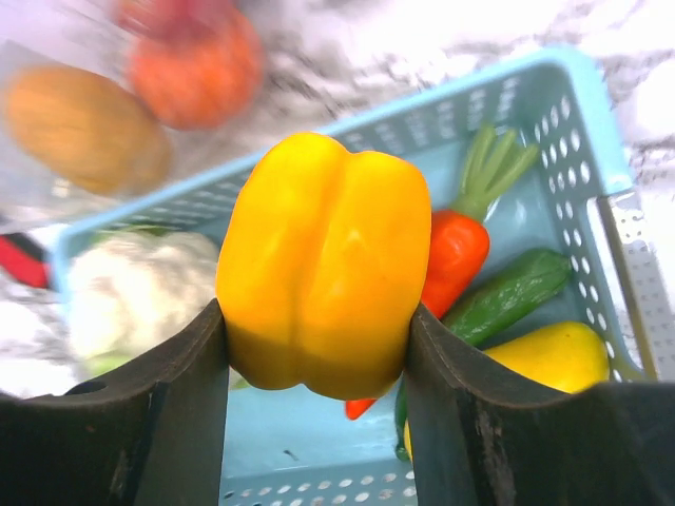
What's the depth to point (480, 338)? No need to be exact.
roughly 23 cm

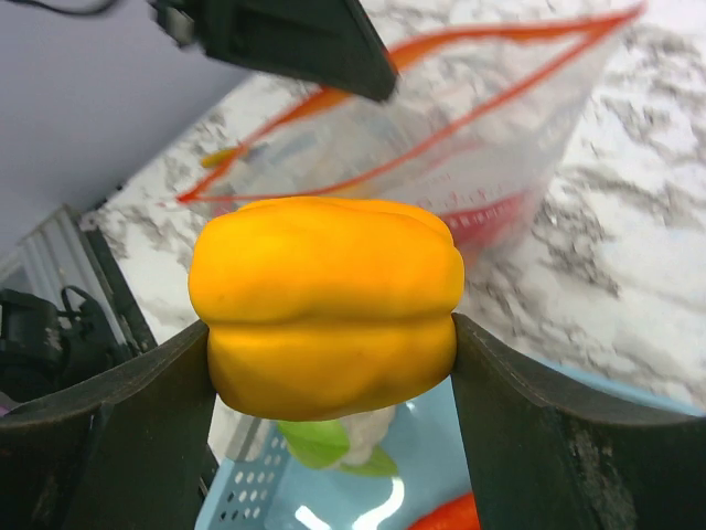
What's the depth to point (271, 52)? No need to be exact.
roughly 19 cm

